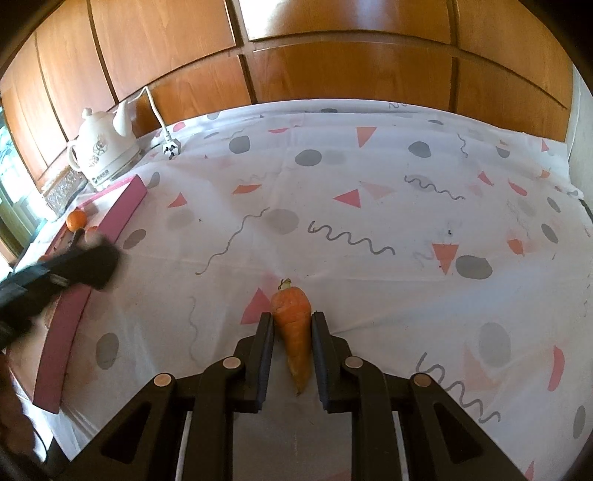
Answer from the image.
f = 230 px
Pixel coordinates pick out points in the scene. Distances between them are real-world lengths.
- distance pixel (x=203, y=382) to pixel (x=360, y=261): 11.9 cm.
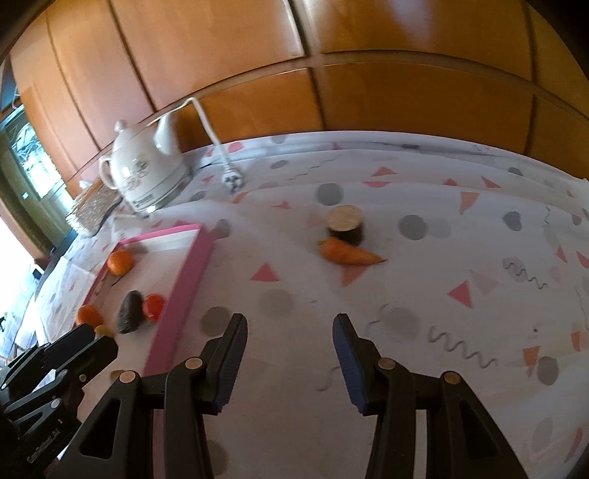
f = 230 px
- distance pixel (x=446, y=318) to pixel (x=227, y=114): 46.9 cm.
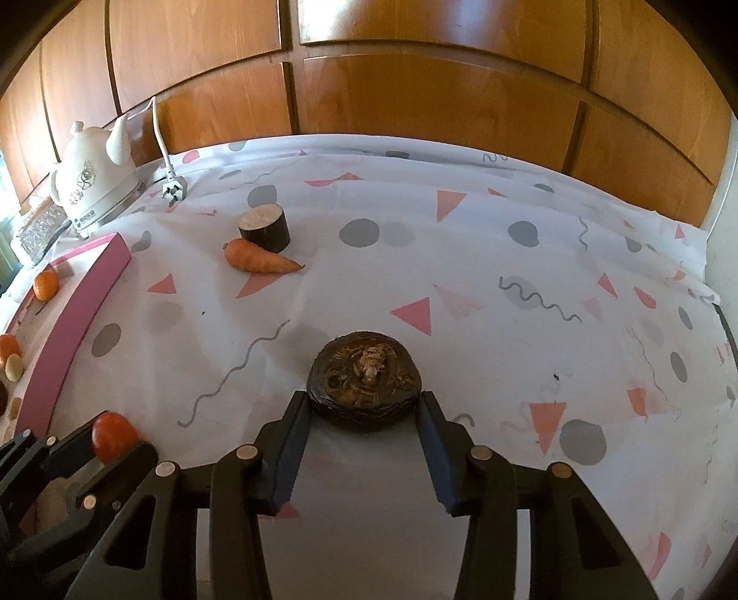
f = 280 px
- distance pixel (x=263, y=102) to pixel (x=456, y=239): 33.3 cm.
